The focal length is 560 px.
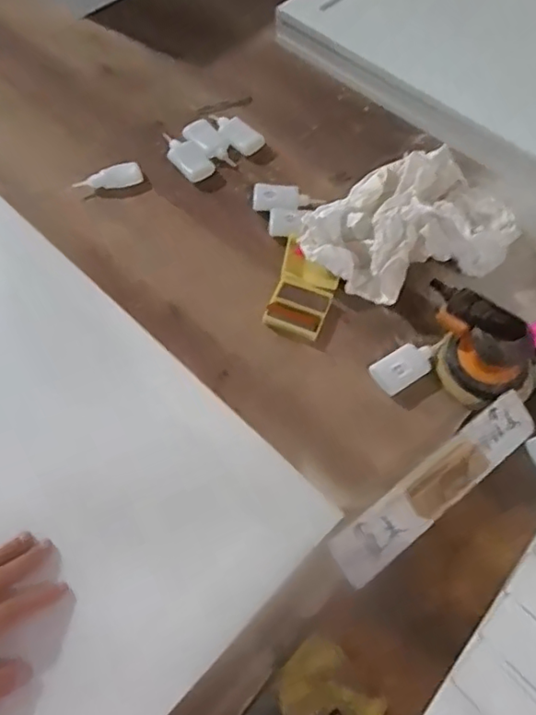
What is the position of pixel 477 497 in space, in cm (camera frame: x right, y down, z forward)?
(23.3, 15.5, 62.5)

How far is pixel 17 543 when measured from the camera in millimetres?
554

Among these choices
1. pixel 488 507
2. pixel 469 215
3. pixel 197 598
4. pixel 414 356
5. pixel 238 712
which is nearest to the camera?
pixel 238 712

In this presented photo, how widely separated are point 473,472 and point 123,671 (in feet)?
1.32

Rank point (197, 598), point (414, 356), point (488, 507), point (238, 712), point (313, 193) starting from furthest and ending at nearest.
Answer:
point (313, 193) → point (414, 356) → point (488, 507) → point (197, 598) → point (238, 712)

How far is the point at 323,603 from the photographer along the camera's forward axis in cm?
54.3

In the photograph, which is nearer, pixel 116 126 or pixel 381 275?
pixel 381 275

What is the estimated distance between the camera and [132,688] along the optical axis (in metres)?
0.51

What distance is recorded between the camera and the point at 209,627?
1.769 ft

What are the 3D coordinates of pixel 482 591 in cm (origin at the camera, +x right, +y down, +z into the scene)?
(22.0, 24.0, 57.8)

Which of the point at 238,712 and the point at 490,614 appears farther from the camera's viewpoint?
the point at 490,614

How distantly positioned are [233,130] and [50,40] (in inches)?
15.29

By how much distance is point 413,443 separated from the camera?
25.76 inches

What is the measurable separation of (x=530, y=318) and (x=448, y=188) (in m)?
0.22

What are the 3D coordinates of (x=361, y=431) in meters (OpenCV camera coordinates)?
(0.109, 0.087, 0.658)

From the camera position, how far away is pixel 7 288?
73.9 centimetres

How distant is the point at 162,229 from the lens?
803 millimetres

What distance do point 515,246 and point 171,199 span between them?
0.52 meters

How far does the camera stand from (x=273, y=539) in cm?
57.9

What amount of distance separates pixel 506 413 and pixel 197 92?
716 millimetres

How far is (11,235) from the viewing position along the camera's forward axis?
75.6 centimetres

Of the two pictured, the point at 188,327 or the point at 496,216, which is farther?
the point at 496,216

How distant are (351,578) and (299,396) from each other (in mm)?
211
